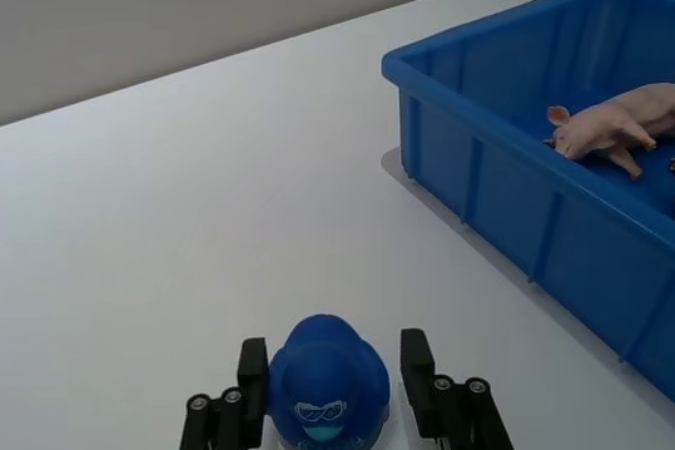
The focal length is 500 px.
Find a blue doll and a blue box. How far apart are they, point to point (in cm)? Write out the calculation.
Blue doll: pixel (328, 379), depth ≈ 15.1 cm
Blue box: pixel (596, 235), depth ≈ 17.5 cm
Gap across the image ≈ 10.5 cm
Depth gap = 17.5 - 15.1 = 2.4 cm
Straight-line distance = sqrt(gap across the image^2 + depth gap^2) = sqrt(10.5^2 + 2.4^2) = 10.8 cm
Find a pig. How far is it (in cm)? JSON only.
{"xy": [626, 122], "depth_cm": 25.0}
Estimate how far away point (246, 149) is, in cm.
32.5
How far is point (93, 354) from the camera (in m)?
0.215
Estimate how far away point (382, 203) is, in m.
0.278
